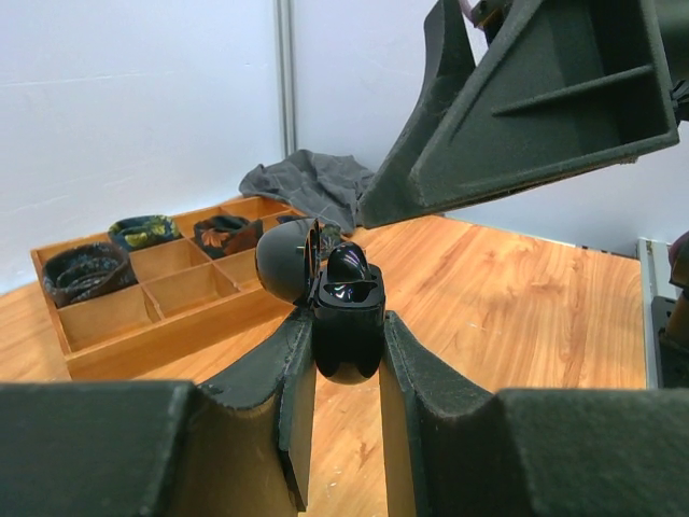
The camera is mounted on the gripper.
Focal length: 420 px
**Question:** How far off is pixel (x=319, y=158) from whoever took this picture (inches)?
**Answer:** 33.0 in from the camera.

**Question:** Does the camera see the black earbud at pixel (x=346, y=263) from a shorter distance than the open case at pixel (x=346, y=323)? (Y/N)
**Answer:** N

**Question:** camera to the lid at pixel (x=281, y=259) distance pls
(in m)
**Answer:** Around 0.112 m.

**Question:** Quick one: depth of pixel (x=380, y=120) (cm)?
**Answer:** Estimated at 85.2 cm.

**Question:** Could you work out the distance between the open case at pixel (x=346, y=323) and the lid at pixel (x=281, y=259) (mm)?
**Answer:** ~24 mm

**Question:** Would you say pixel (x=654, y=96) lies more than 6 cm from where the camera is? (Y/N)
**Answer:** Y

